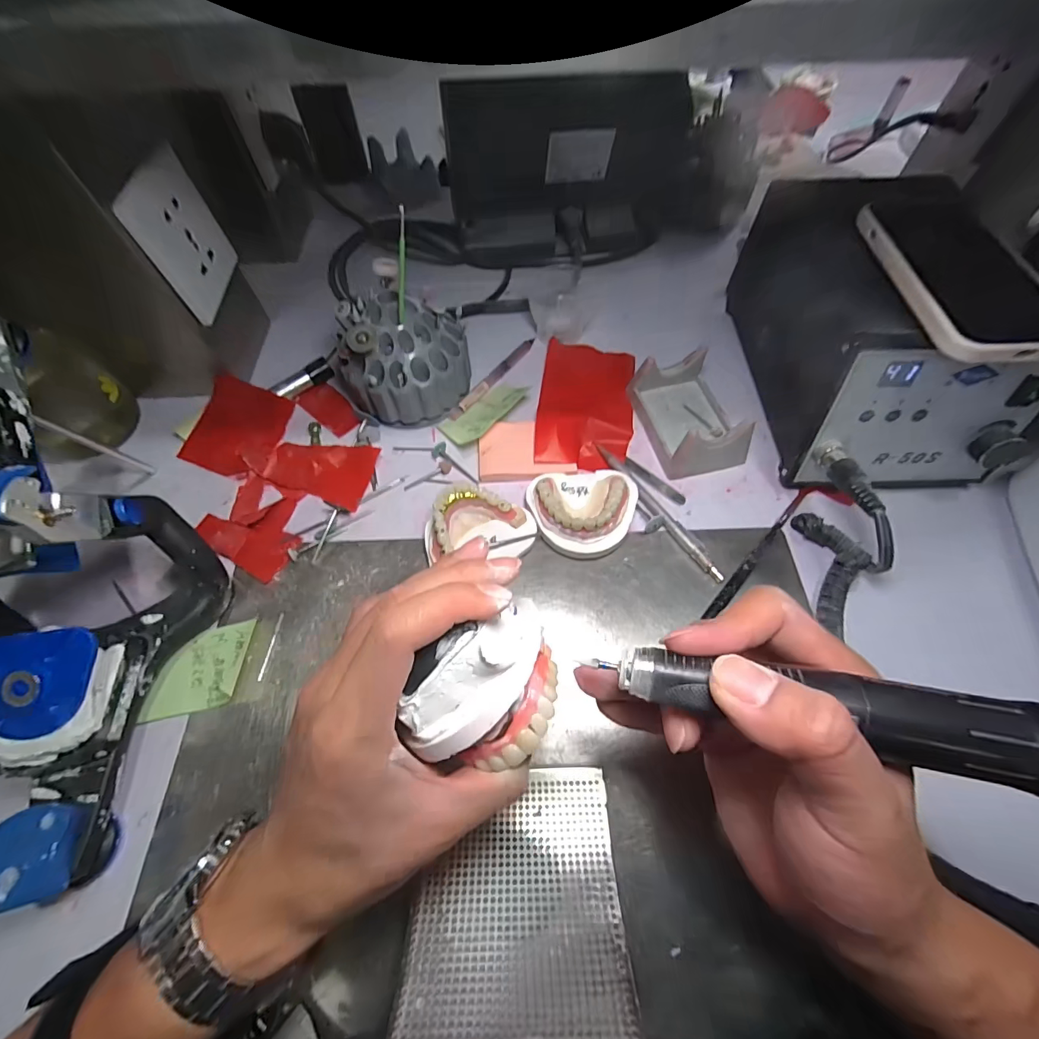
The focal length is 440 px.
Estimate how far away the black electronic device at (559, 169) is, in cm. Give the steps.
Opposite edges: (443, 123), (693, 123)
True size ≈ 24.4 cm
Size in pixels = 693 - 443 = 250 px
Distance = focal length · true size / size in pixels = 440 · 24.4 / 250 = 42.9 cm
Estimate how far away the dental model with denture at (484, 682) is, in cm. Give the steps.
Opposite edges: (474, 622), (474, 765)
True size ≈ 5.5 cm
Size in pixels = 765 - 622 = 143 px
Distance = focal length · true size / size in pixels = 440 · 5.5 / 143 = 16.9 cm
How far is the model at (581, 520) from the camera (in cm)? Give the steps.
Opposite edges: (524, 501), (638, 501)
True size ≈ 8.1 cm
Size in pixels = 638 - 524 = 114 px
Distance = focal length · true size / size in pixels = 440 · 8.1 / 114 = 31.3 cm
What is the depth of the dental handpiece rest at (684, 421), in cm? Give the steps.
Opposite edges: (651, 357), (707, 474)
True size ≈ 10.3 cm
Size in pixels = √((707 - 651)² + (474 - 357)²) = 130 px
Distance = focal length · true size / size in pixels = 440 · 10.3 / 130 = 34.9 cm
